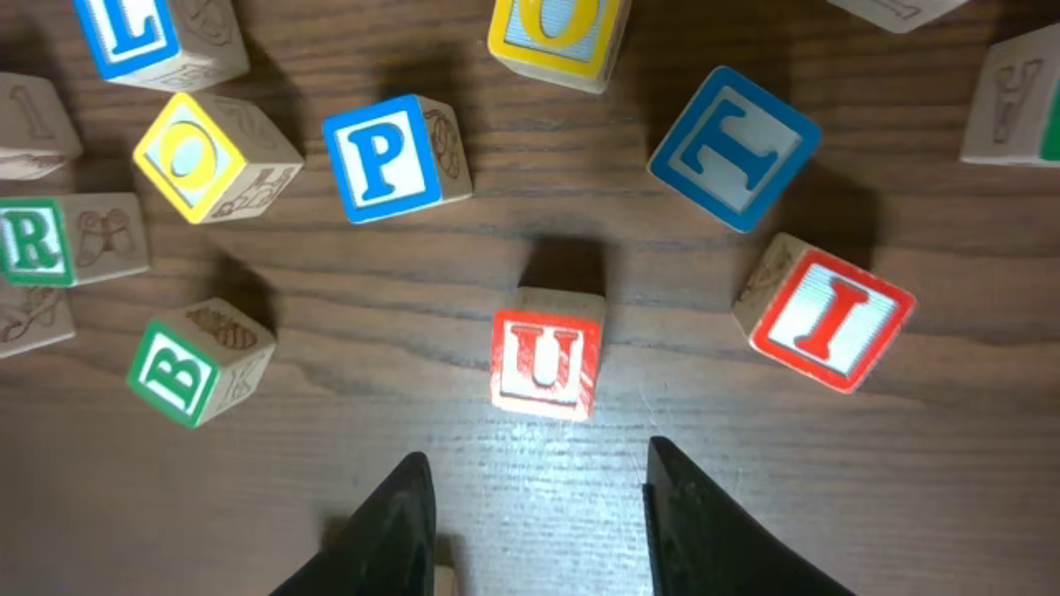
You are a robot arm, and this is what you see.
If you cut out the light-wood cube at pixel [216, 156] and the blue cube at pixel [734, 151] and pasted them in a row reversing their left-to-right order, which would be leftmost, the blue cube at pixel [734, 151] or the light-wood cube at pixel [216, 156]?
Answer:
the blue cube
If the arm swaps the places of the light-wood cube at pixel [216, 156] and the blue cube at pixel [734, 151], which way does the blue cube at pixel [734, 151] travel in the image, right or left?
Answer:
left
